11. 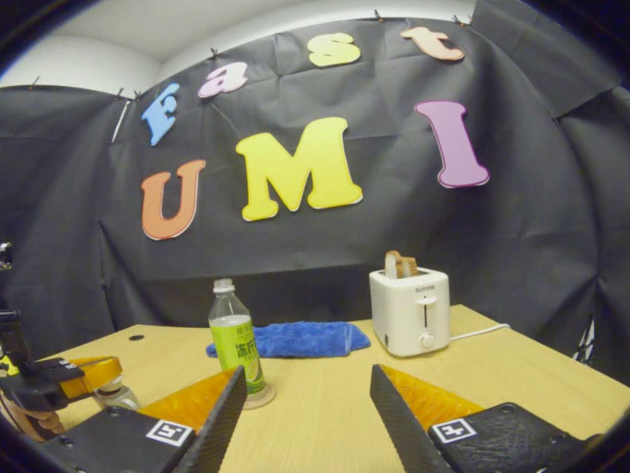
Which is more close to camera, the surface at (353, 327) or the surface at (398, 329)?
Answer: The surface at (398, 329)
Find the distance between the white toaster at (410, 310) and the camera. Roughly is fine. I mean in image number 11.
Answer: 392 mm
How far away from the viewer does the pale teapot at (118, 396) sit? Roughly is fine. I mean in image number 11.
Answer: 194 mm
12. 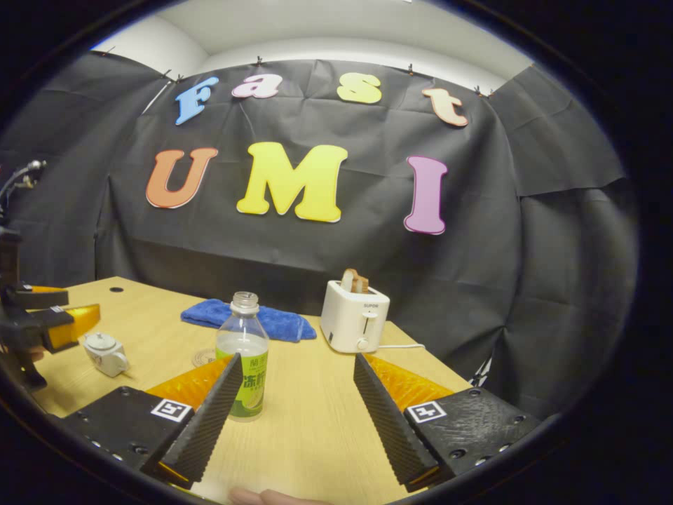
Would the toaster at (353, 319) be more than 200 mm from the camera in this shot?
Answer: Yes
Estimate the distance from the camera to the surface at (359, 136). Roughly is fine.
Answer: 770 mm
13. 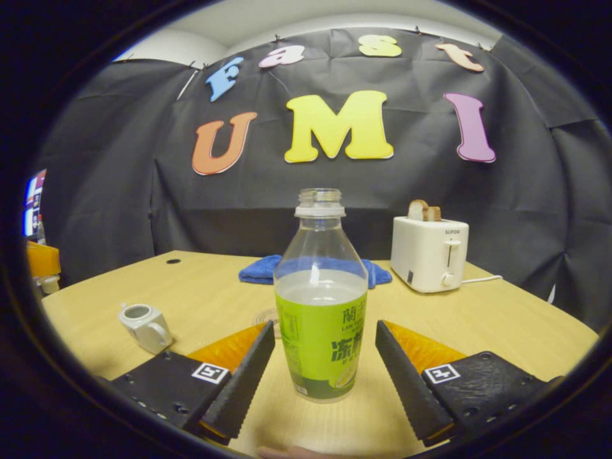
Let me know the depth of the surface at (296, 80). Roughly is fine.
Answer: 676 mm
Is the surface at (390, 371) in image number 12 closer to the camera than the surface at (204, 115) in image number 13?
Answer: Yes
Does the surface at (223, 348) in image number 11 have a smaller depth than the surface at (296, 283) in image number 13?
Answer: No
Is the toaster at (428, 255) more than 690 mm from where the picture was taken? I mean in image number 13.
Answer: No
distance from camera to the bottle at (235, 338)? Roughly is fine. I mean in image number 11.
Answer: 304 mm
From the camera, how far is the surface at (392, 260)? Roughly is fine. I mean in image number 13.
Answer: 516 mm
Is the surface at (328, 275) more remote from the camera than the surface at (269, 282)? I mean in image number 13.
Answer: No
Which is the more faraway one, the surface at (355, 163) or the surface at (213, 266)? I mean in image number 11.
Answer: The surface at (213, 266)
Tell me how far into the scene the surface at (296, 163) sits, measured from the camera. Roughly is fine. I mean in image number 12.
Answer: 755 mm
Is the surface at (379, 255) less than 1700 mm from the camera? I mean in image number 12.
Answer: Yes
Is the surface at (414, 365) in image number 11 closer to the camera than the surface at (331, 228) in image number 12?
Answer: Yes
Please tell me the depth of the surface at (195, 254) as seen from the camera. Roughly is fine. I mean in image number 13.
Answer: 792 mm
